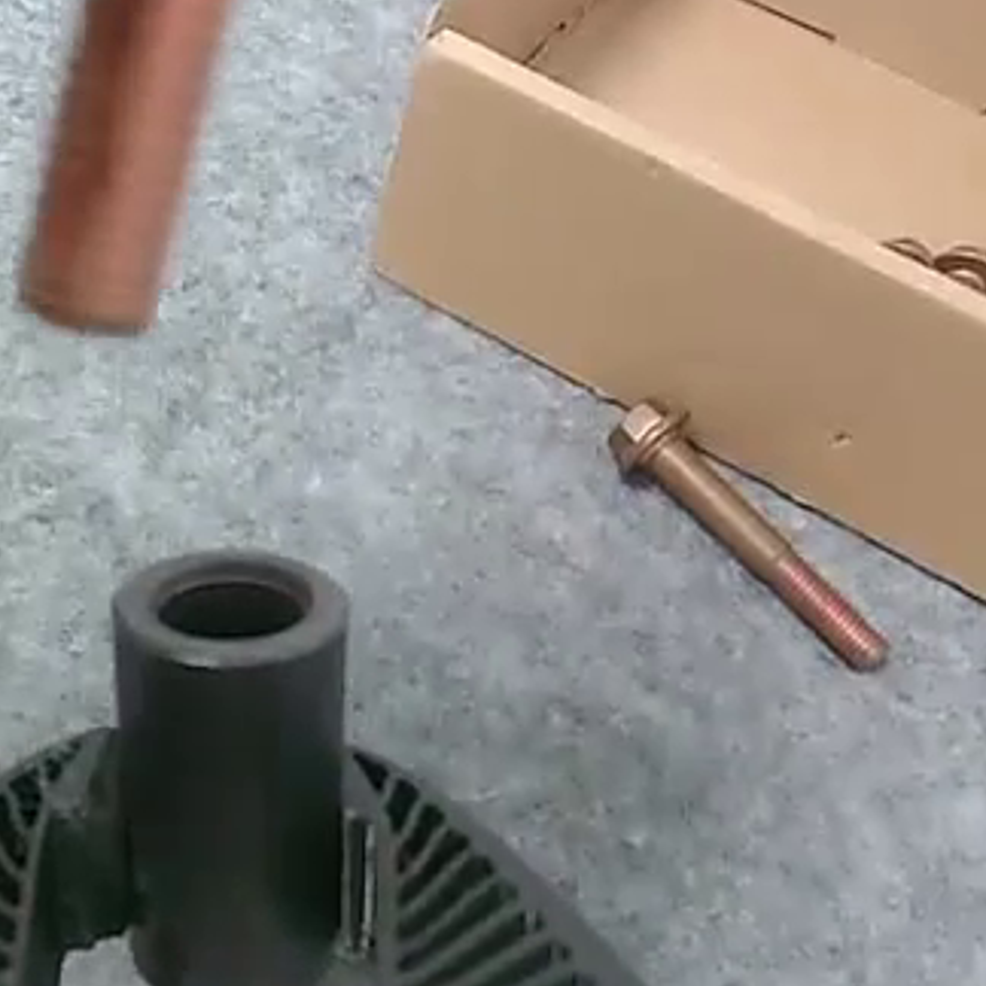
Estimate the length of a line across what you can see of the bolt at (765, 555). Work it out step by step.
True size ≈ 7.6 cm
Opposite edges: (625, 415), (879, 669)
Size in the image = sqrt((879 - 625)^2 + (669 - 415)^2) = 359 px
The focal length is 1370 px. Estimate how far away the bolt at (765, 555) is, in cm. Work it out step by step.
Depth = focal length * true size / size in the image = 1370 * 7.6 / 359 = 29.0 cm
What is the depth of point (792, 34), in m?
0.424
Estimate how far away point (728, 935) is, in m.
0.258
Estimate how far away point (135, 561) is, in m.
0.283
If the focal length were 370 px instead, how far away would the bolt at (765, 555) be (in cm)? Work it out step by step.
Depth = focal length * true size / size in the image = 370 * 7.6 / 359 = 7.8 cm
